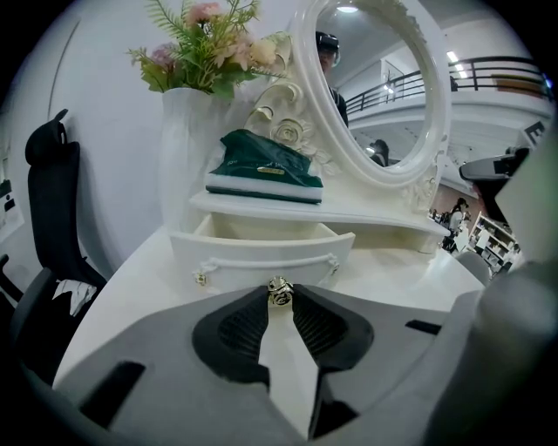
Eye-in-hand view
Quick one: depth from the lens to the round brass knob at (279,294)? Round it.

Estimated at 10 cm.

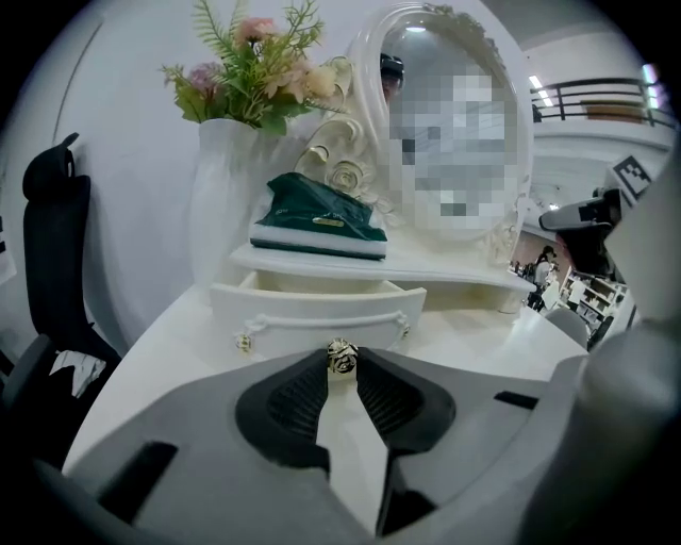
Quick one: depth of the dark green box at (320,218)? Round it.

Estimated at 16 cm.

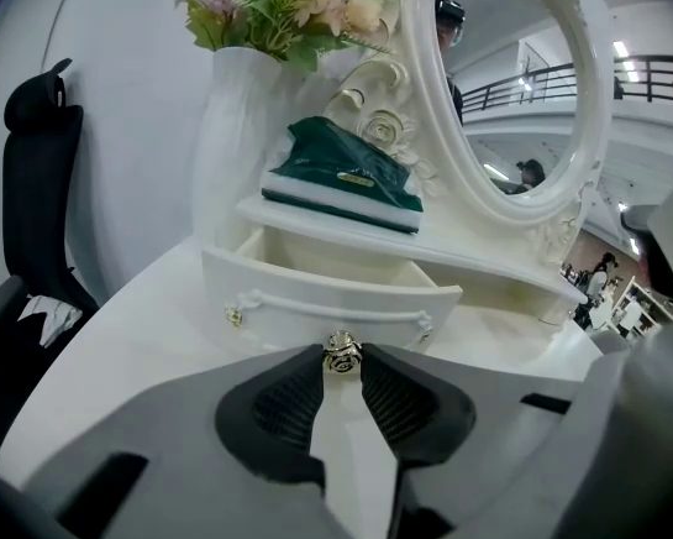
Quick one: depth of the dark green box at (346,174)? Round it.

Estimated at 15 cm.

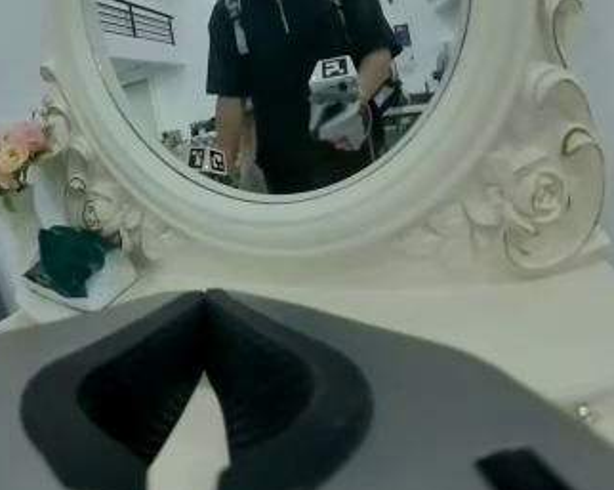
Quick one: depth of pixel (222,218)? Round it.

Estimated at 30 cm.

